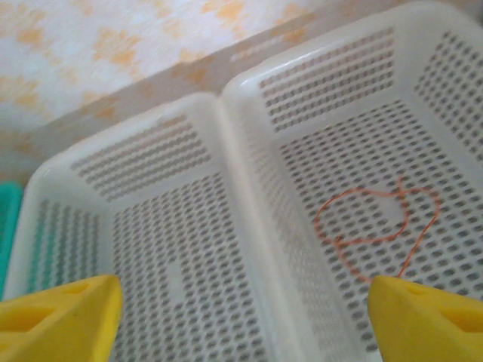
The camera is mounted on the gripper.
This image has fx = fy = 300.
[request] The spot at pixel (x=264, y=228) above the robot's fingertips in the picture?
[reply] Yes.
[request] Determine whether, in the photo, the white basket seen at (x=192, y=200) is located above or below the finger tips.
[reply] Above.
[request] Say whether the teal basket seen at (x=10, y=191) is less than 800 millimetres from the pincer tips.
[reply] Yes.
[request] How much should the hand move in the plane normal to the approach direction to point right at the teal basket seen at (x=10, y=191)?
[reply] Left 288 millimetres; down 100 millimetres.
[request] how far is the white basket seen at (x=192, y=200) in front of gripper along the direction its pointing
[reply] 274 millimetres.
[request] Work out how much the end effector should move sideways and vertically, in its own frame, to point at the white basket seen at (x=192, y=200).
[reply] Left 71 millimetres; down 127 millimetres.
